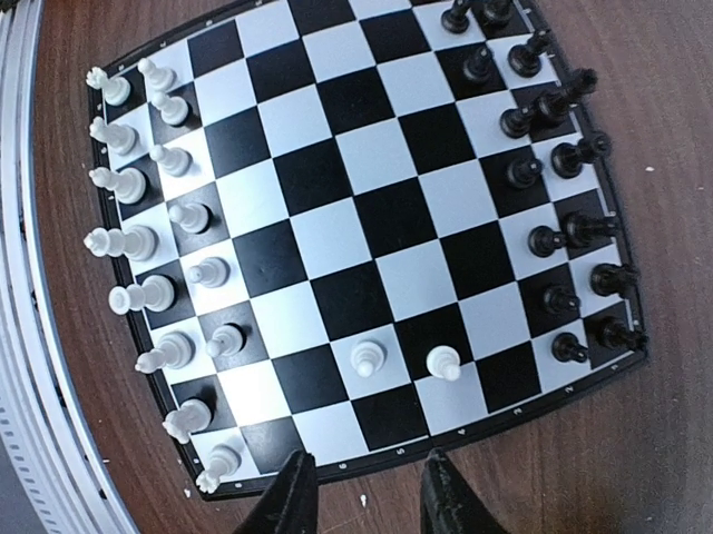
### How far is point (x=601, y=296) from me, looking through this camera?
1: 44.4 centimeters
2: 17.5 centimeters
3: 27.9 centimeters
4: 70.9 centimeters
2

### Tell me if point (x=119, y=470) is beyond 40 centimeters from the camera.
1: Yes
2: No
2

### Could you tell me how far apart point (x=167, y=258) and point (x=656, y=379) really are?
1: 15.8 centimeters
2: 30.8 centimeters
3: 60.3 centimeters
2

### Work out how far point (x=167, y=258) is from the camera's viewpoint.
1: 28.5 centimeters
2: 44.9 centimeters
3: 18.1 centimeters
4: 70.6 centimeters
3

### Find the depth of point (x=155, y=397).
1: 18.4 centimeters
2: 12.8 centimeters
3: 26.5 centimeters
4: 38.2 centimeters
1

